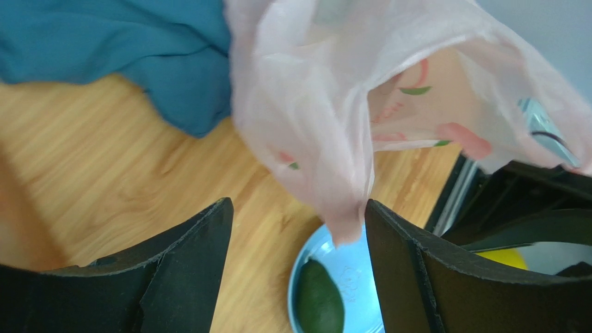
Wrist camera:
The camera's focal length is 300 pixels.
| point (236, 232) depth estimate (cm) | 36.5 |
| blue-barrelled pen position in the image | not in this picture |
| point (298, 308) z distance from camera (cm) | 34.9 |
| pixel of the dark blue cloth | (104, 42) |
